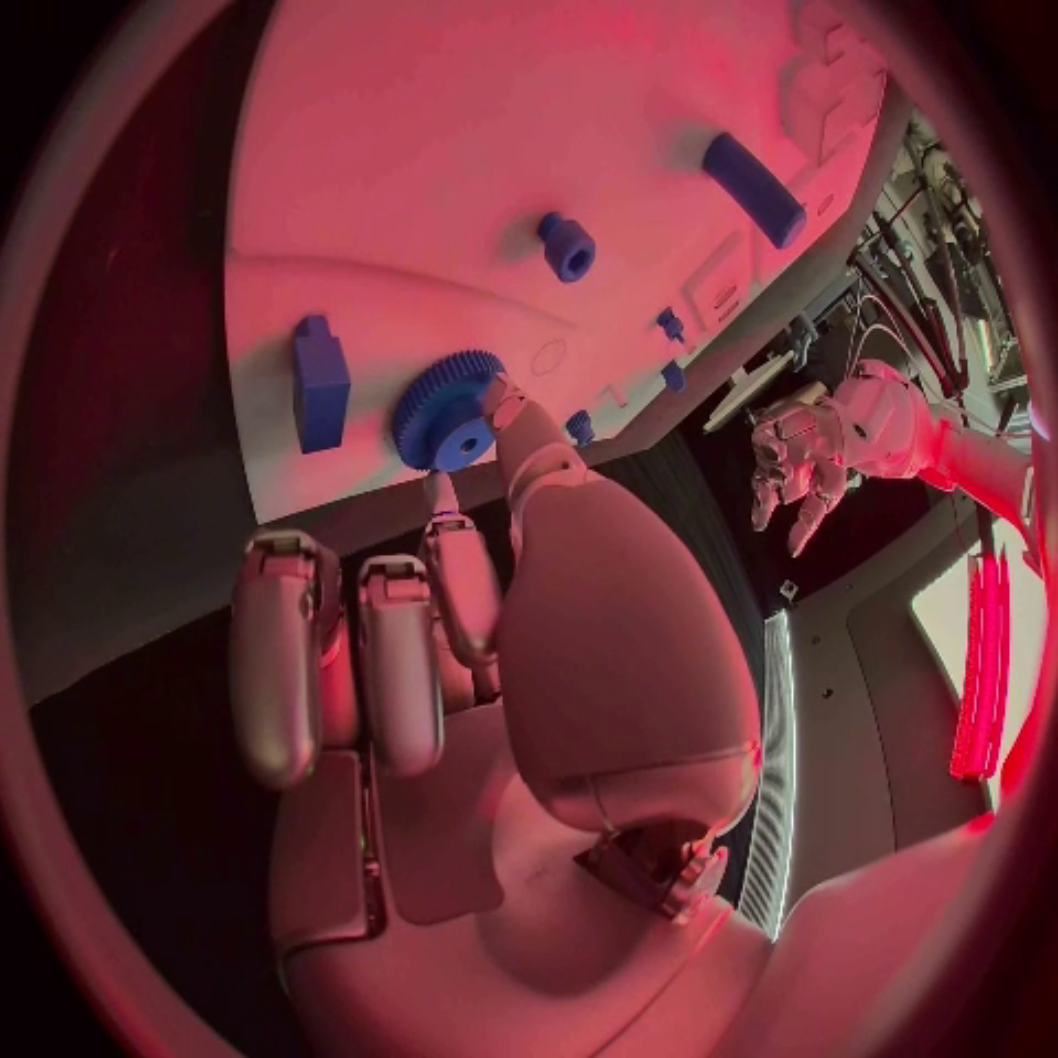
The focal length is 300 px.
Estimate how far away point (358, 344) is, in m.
0.083
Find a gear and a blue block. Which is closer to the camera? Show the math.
Gear: at (450, 411), depth ≈ 11.9 cm
Blue block: at (322, 382), depth ≈ 5.8 cm
Comparison: 5.8 < 11.9
Closer: blue block
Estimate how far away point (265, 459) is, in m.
0.093
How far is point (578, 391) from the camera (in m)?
0.210
